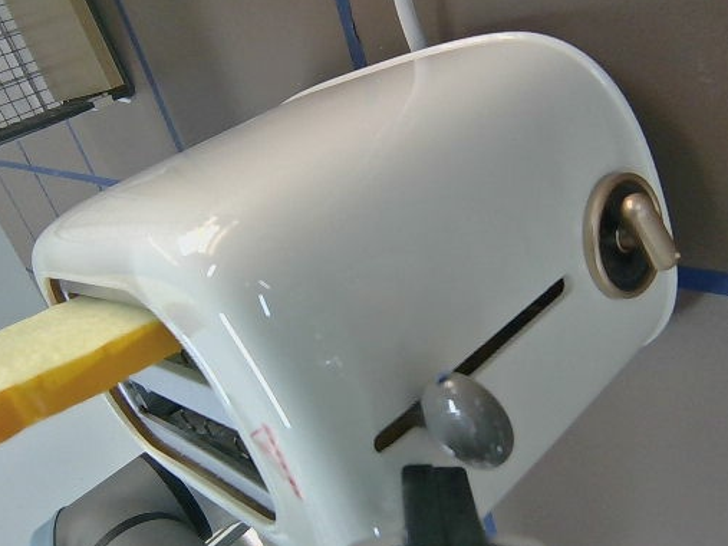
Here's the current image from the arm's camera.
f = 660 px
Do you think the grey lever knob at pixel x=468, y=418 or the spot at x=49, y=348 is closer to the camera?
Should be the grey lever knob at pixel x=468, y=418.
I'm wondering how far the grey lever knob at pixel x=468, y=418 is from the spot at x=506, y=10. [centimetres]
Estimated: 16.7 cm.
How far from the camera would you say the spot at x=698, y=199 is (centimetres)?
Roughly 22.7 cm.
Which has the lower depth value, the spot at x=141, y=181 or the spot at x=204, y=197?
It looks like the spot at x=204, y=197 is nearer.
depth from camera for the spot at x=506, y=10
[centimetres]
I'd estimate 24.6 cm.
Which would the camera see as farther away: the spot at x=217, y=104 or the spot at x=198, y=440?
The spot at x=217, y=104 is the more distant one.
